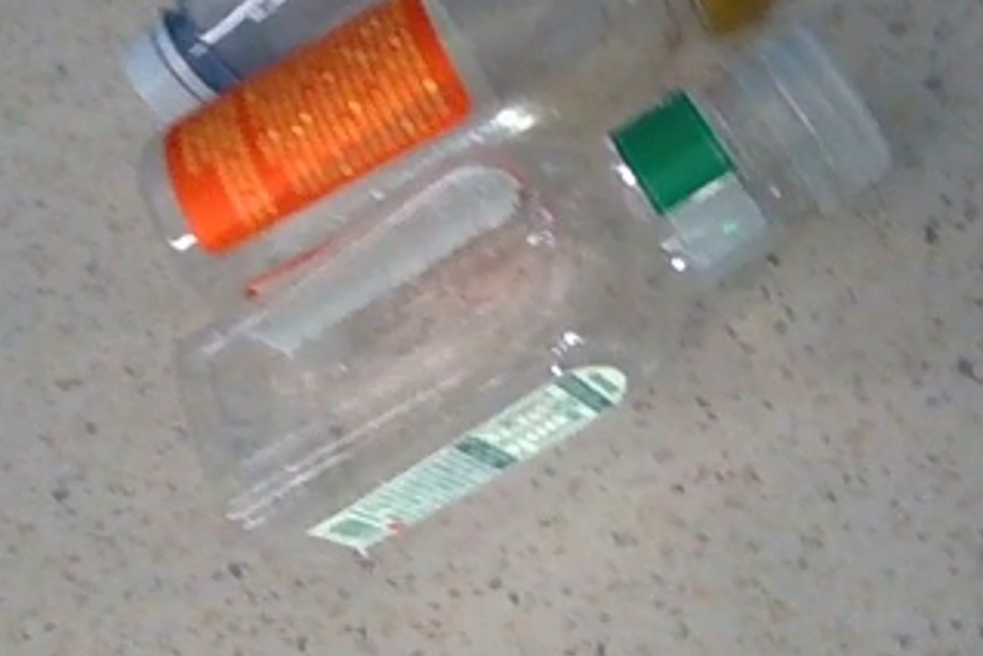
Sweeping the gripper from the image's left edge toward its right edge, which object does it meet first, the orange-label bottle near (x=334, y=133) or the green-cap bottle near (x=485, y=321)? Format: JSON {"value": "the orange-label bottle"}
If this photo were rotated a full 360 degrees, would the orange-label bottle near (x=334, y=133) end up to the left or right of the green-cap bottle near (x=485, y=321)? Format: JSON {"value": "left"}
